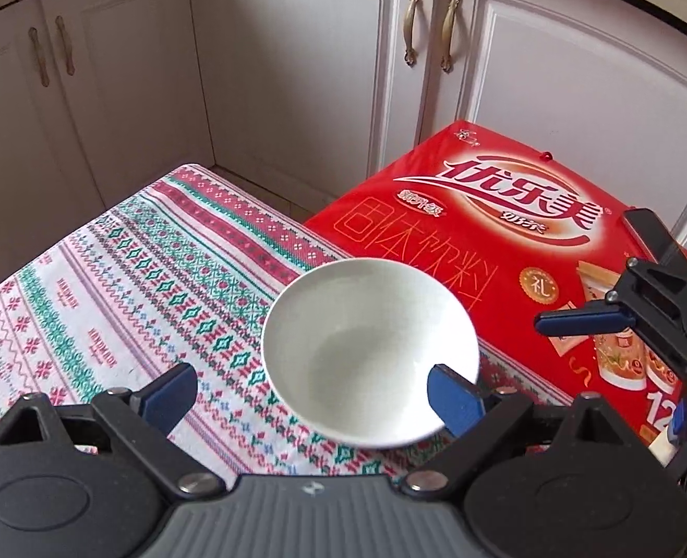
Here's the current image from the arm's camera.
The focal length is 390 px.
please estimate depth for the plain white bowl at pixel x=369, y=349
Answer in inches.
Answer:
9.5 inches
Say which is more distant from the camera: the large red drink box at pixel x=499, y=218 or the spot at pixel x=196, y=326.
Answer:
the large red drink box at pixel x=499, y=218
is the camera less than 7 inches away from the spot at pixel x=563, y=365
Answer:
no
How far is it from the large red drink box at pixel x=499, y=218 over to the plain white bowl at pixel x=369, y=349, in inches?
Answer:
8.4 inches
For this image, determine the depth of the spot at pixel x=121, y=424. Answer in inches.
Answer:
3.0 inches
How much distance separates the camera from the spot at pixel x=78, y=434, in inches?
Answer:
3.1 inches
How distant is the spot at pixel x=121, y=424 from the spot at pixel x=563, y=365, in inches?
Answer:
11.5 inches
